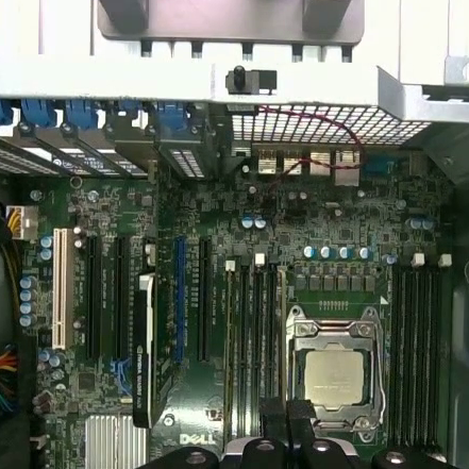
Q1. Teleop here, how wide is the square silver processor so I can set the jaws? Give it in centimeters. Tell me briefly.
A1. 4.4 cm or so.

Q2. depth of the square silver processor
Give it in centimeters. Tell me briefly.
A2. I'd estimate 30.9 cm.

